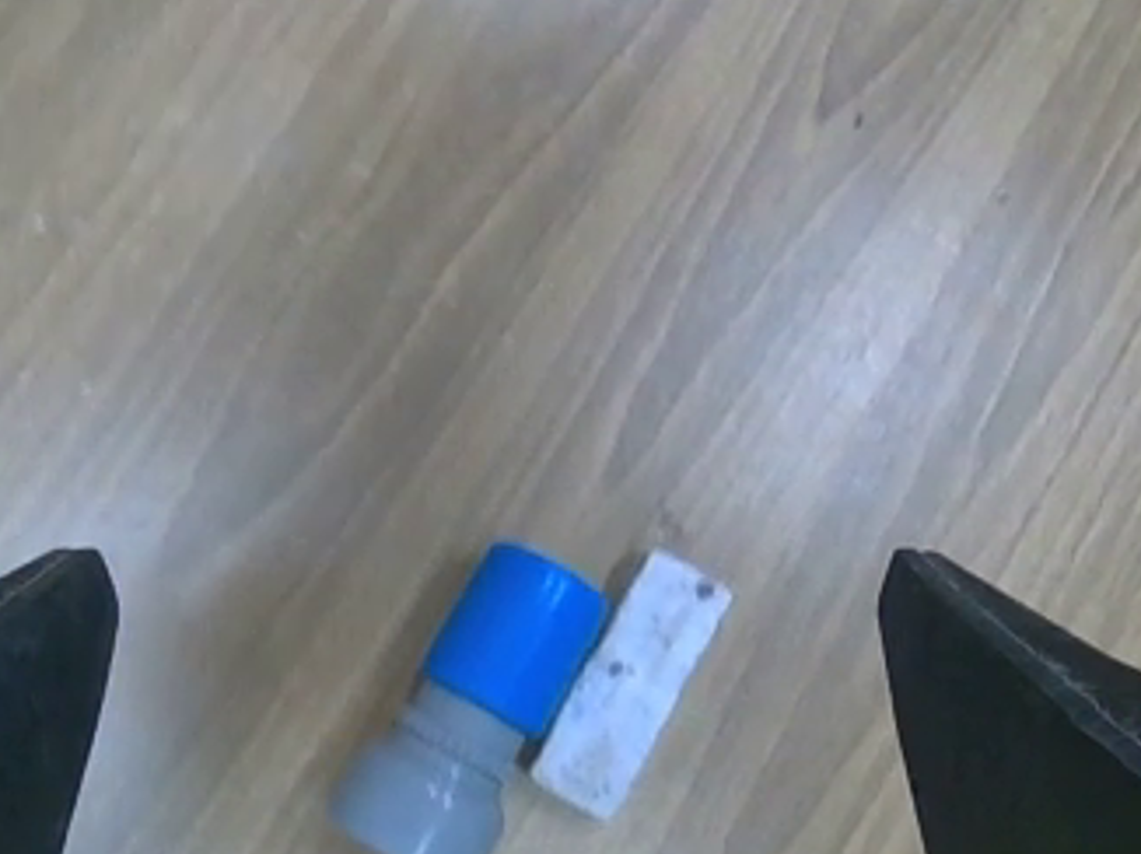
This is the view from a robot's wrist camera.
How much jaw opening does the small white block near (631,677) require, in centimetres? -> ~2.0 centimetres
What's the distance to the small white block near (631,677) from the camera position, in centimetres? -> ~28.3 centimetres
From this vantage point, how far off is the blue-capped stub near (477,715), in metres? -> ~0.261 metres
